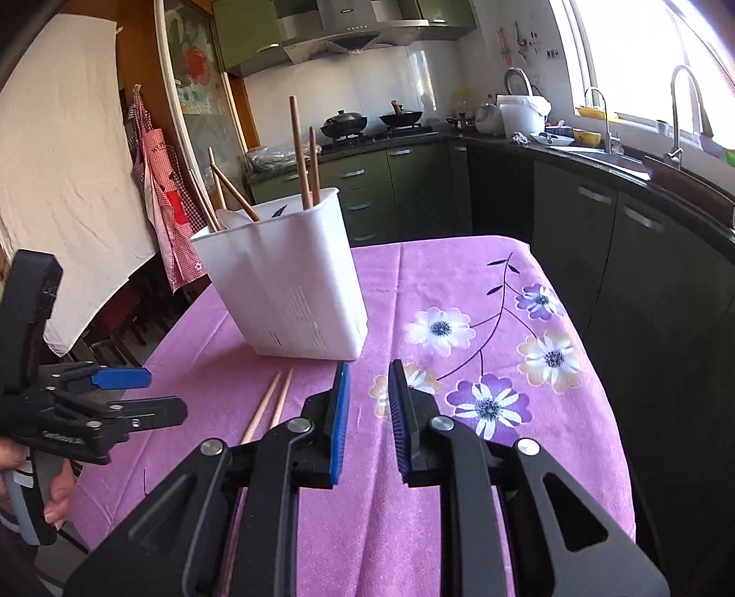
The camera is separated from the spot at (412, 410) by 3.4 inches.
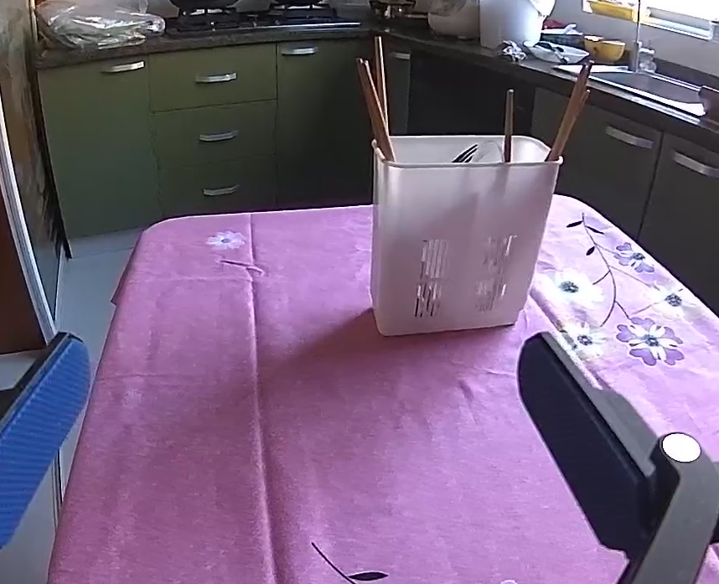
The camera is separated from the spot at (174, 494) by 11.7 inches.
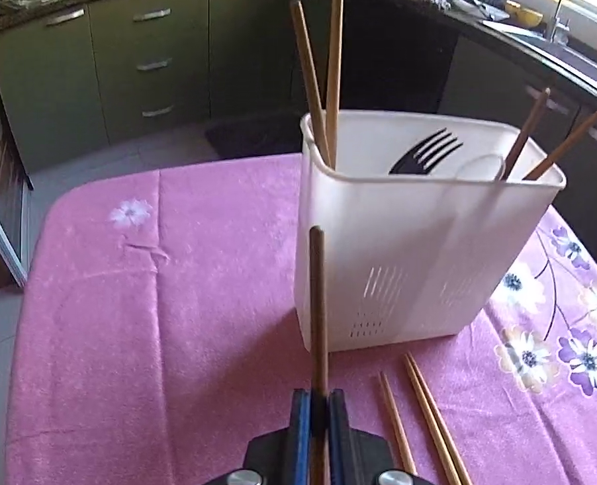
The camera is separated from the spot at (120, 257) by 13.4 inches.
